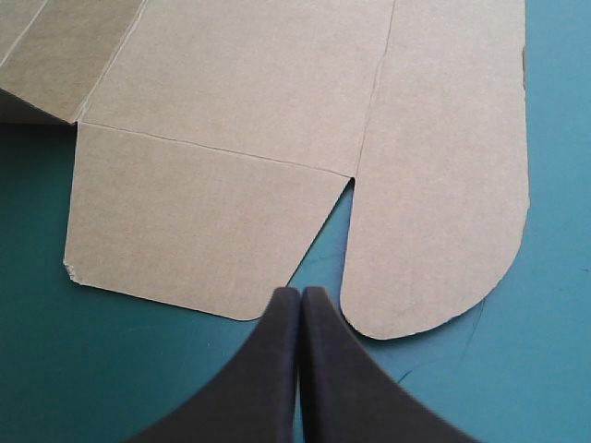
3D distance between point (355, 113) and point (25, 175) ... 19.4cm
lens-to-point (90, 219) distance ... 24.5cm
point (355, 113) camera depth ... 26.4cm
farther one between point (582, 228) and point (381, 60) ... point (381, 60)
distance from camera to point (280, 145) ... 25.7cm
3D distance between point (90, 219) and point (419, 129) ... 18.9cm
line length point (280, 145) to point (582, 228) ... 16.3cm
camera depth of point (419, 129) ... 26.4cm
